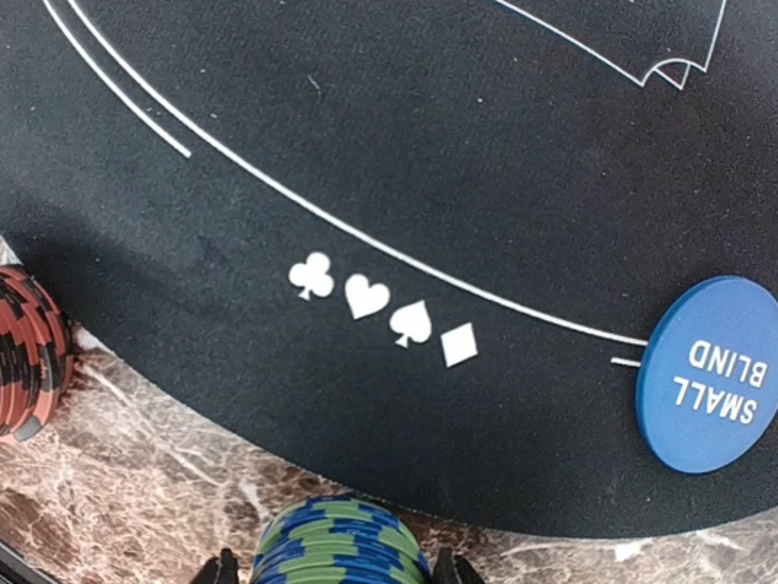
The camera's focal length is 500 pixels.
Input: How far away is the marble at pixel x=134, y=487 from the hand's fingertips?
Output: It's 6 centimeters.
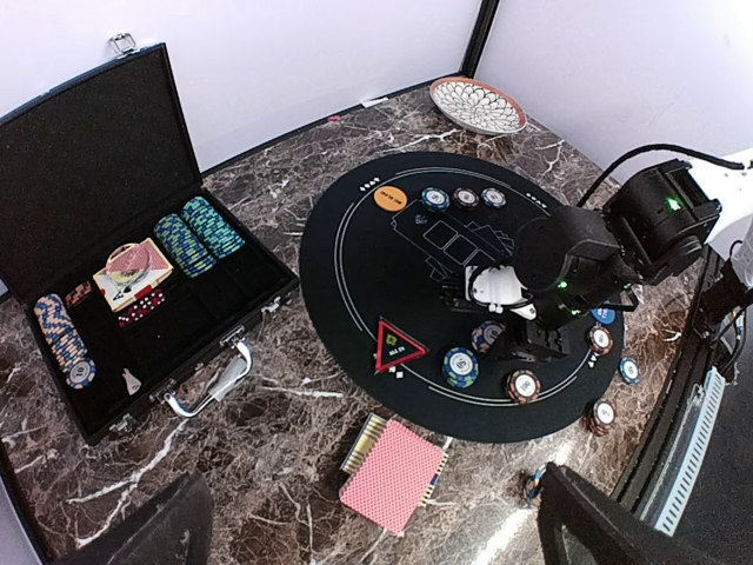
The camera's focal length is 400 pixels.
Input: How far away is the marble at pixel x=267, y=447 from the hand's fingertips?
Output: It's 32 centimeters.
